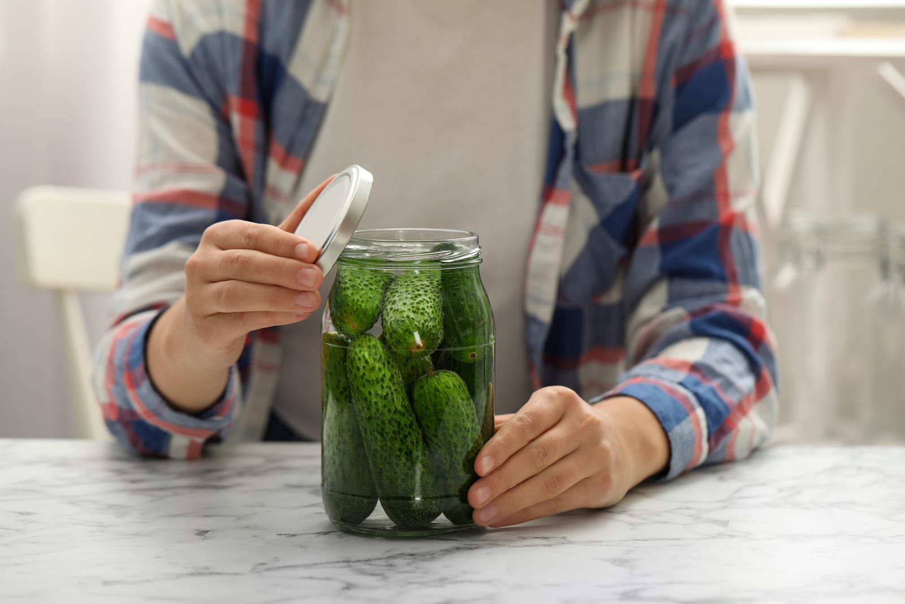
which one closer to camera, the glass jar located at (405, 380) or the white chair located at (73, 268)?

the glass jar

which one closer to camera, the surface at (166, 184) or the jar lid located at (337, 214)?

the jar lid located at (337, 214)

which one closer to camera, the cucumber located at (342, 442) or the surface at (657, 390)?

the cucumber located at (342, 442)

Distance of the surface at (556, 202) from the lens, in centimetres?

About 122.2 centimetres from the camera.

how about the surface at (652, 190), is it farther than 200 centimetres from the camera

No

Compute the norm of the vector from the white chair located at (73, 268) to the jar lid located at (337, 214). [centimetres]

Somewhere around 91.5 centimetres.

